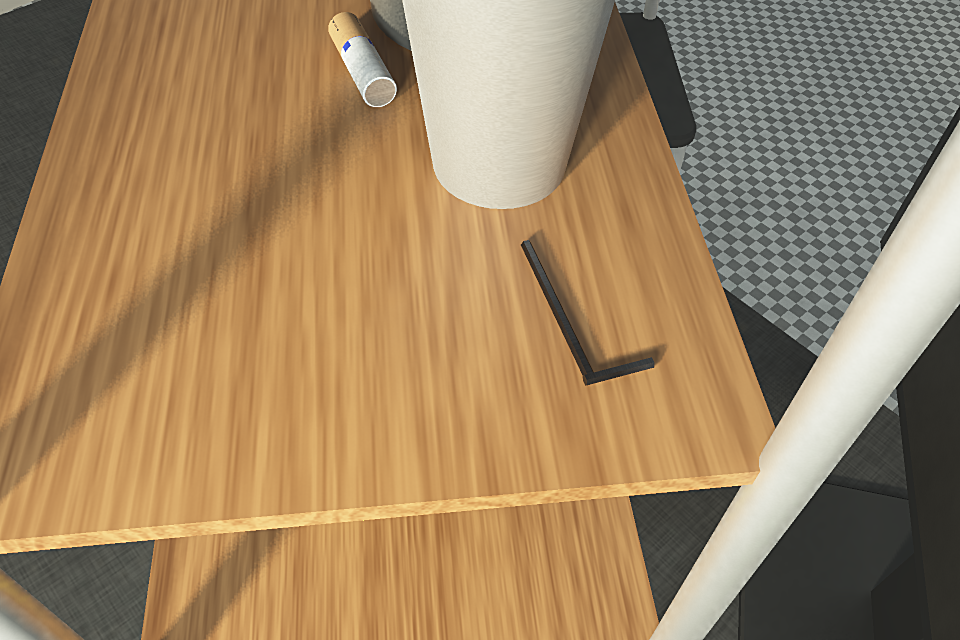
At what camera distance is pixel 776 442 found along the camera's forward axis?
227mm

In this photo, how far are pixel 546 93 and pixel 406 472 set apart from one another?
12.4 centimetres

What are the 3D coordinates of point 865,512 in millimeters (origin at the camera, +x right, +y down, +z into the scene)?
(294, 147, 627)

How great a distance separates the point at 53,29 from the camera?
3.311 feet

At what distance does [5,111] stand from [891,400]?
5.444 ft

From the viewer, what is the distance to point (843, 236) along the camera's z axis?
201.7 cm

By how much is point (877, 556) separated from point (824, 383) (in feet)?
1.590

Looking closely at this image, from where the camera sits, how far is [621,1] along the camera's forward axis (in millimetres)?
2639

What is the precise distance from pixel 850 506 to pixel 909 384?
4.67 inches

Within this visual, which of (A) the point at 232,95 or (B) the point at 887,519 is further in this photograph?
(B) the point at 887,519

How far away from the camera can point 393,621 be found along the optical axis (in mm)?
391

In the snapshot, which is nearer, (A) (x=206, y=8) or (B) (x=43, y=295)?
(B) (x=43, y=295)

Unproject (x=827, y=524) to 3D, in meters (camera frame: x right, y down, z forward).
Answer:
(0.262, 0.154, 0.621)

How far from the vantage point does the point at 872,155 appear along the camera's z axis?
7.231 feet

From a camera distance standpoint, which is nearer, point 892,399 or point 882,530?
point 882,530

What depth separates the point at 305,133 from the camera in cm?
32.7

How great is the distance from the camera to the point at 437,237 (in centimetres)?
29.4
